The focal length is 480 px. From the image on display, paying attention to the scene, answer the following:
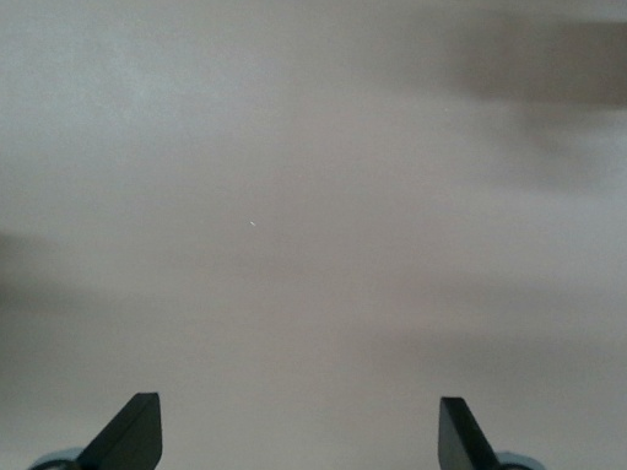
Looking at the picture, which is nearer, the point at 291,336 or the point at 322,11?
the point at 322,11

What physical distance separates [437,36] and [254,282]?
354 millimetres

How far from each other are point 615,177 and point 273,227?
16.16 inches

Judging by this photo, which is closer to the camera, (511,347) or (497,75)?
(497,75)

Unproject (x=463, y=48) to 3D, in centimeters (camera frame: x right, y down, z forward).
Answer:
(16.9, -21.0, 52.6)

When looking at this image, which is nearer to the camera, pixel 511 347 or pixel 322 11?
pixel 322 11

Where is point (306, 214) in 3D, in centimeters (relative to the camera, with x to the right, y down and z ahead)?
(-0.8, -2.5, 56.2)

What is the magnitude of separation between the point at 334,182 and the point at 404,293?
160mm

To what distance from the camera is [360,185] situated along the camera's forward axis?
55.5 cm

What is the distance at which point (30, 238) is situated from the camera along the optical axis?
577 mm

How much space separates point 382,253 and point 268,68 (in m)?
0.25

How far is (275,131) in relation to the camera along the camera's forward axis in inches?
21.57

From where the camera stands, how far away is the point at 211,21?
53.1 cm

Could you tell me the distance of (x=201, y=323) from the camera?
23.15 inches

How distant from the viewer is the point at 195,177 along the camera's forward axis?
0.56 m

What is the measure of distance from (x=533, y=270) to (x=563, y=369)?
5.45 inches

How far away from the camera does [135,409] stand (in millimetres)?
139

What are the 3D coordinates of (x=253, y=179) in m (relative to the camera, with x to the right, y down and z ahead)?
(-0.069, -0.064, 0.558)

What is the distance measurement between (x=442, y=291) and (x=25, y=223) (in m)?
0.51

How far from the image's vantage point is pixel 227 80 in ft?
1.77

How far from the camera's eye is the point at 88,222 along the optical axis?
0.57 metres
